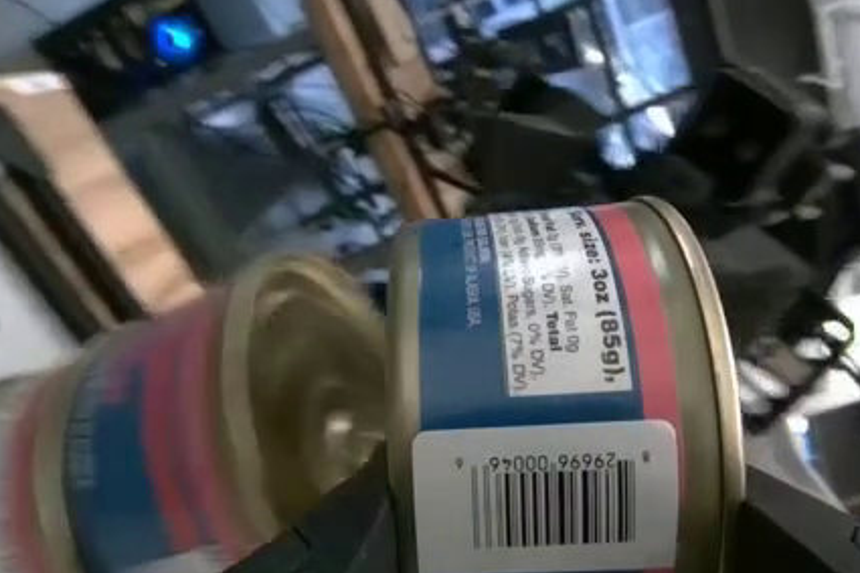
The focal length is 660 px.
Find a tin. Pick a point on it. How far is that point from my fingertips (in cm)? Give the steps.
Where the fingertips would meet: at (548, 477), depth ≈ 11.0 cm
Tin: at (565, 428), depth ≈ 8.2 cm
Ahead = object depth − fingertip depth = 8.2 − 11.0 = -2.8 cm
Right of the fingertips ≈ 0.0 cm
Down from the fingertips ≈ -1.1 cm
Total distance = √(ahead² + right² + down²) = √((-2.8)² + 0.0² + (-1.1)²) = 3.0 cm
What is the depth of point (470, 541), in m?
0.083
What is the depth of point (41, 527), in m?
0.113
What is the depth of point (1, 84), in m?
0.519
